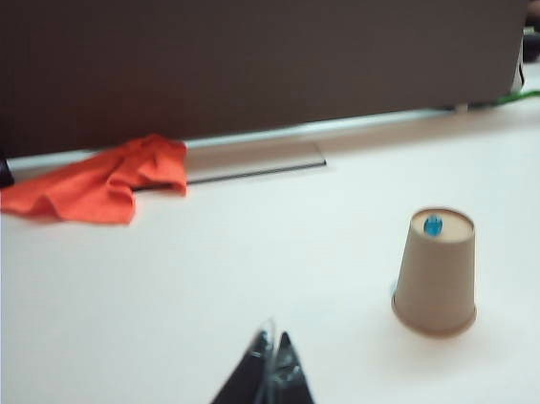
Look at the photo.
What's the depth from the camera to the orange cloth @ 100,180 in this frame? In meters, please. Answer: Approximately 0.622 meters.
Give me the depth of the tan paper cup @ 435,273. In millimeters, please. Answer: 356 millimeters from the camera.
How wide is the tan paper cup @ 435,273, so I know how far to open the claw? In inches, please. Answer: roughly 2.5 inches
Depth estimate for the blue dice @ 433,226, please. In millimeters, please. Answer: 361 millimeters or so.
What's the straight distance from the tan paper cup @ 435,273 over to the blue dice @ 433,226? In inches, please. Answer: Close to 1.5 inches.
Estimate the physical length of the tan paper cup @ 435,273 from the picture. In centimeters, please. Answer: Somewhere around 11.0 centimeters.
